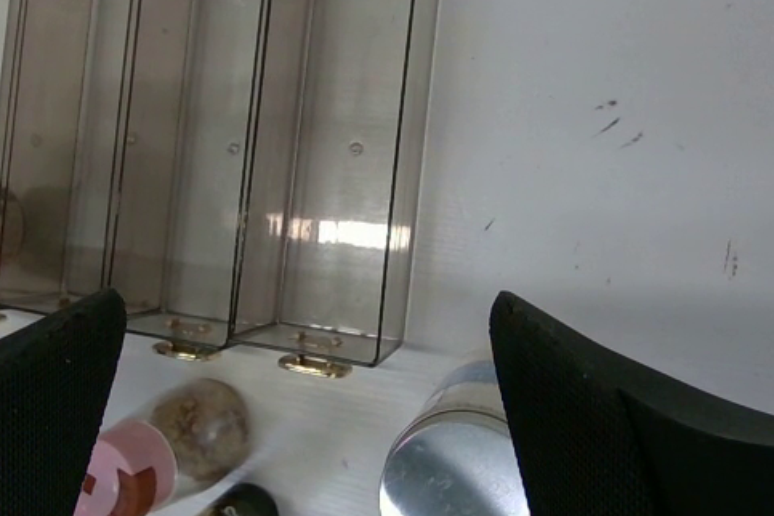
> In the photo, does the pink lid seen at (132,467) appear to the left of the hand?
yes
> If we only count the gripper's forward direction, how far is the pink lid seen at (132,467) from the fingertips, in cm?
1.8
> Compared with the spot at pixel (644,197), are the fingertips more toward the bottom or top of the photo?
bottom
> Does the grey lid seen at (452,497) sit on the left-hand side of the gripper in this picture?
no
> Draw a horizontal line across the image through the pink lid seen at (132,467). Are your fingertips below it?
no
